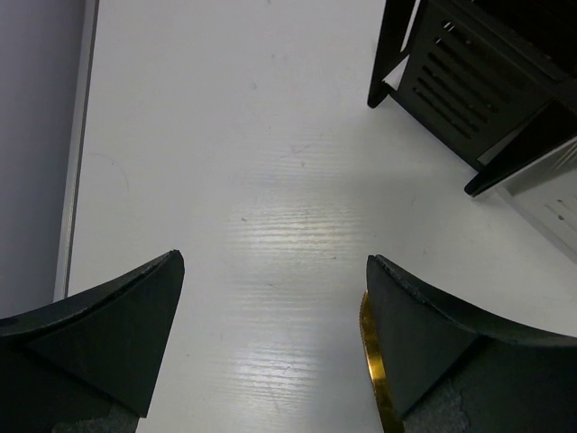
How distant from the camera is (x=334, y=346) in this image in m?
0.263

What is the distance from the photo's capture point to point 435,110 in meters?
0.235

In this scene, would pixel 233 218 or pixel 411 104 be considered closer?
pixel 411 104

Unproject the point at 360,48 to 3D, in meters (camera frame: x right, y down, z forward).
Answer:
(0.061, -0.143, 0.294)

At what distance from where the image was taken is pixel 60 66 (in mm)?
341

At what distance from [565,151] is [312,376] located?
211 mm

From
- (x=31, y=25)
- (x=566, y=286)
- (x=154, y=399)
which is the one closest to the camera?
(x=566, y=286)

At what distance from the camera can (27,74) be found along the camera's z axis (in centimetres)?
31.0

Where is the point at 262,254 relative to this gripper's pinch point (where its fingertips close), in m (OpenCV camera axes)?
(-0.013, 0.011, 0.132)

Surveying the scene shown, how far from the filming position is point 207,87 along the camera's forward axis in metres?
0.310

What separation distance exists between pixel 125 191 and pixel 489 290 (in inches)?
11.88

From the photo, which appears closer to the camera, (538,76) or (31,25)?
(538,76)

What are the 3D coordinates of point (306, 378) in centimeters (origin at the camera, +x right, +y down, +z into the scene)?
(1.5, 11.9, 26.3)

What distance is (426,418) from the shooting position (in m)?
0.086

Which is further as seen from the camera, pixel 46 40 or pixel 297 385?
pixel 46 40

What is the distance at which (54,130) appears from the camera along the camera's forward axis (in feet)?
1.090

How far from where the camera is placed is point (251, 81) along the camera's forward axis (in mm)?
304

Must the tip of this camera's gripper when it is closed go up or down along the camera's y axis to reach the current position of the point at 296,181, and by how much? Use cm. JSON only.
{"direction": "up", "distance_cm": 4.8}

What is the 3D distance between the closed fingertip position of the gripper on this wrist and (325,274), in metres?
0.130

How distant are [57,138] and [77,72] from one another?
0.072m

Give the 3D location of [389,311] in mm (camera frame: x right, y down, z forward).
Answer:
(34, 31, 119)

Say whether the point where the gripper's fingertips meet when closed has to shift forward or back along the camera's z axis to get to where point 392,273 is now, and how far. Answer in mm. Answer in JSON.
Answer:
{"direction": "back", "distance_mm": 32}

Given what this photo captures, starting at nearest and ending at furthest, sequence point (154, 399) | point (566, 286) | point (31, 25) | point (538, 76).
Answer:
point (538, 76) < point (566, 286) < point (154, 399) < point (31, 25)

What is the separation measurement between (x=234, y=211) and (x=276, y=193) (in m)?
0.037

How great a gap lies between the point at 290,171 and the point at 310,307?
0.108 metres

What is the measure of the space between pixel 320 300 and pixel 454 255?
105 mm

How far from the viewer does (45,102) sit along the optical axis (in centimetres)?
32.6
